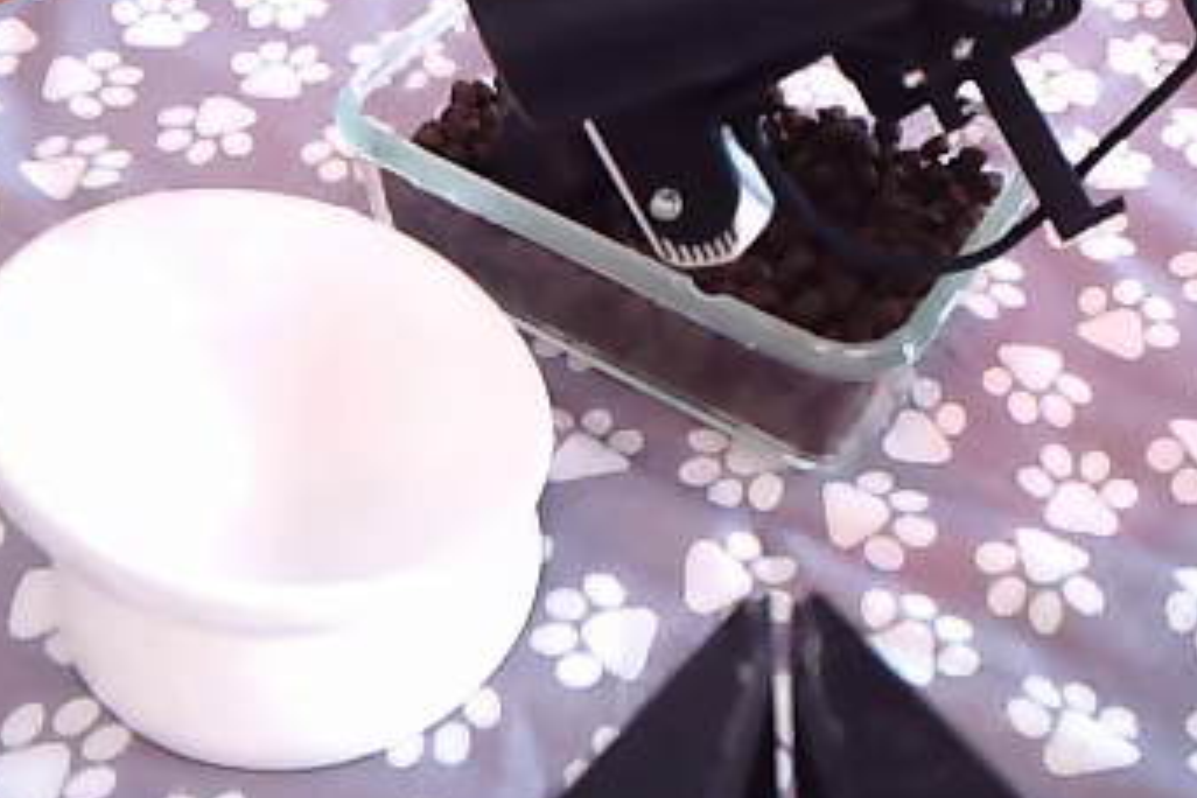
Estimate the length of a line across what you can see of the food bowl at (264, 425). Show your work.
Physical size: about 14.5 cm
Edge pixels: (150, 197), (411, 731)
Size in pixels = sqrt((411 - 150)^2 + (731 - 197)^2) = 594 px
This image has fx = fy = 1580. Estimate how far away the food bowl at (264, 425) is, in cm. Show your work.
Depth = focal length * physical size / size in pixels = 1580 * 14.5 / 594 = 38.6 cm
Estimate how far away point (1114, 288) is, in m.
0.509
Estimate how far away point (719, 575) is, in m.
0.421
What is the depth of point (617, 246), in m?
0.413
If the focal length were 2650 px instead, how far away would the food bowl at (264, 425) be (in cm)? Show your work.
Depth = focal length * physical size / size in pixels = 2650 * 14.5 / 594 = 64.7 cm
